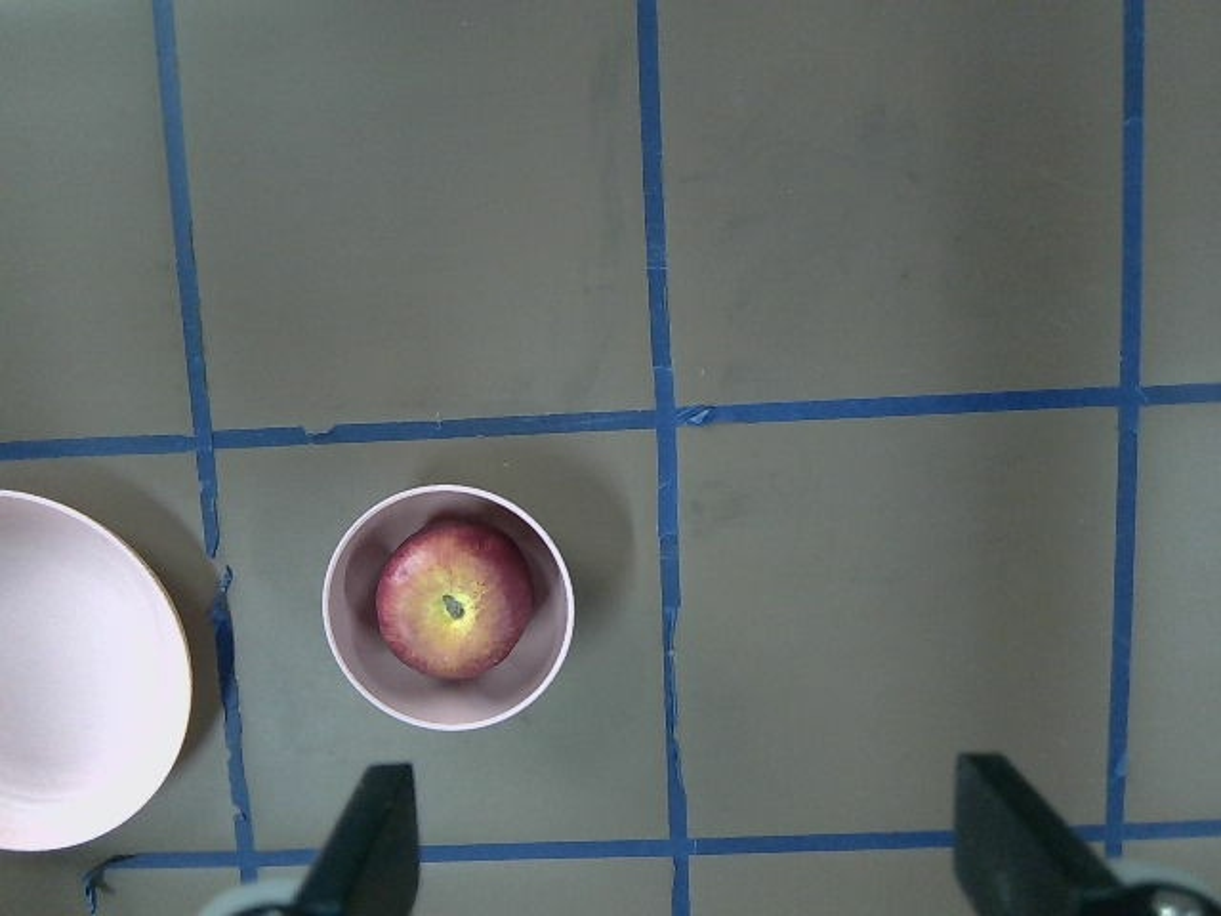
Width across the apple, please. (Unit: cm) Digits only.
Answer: 7.1
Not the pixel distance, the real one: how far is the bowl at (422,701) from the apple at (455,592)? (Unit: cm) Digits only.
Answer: 6.9
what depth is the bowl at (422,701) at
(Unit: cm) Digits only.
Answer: 43.5
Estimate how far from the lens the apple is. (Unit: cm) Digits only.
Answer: 40.5
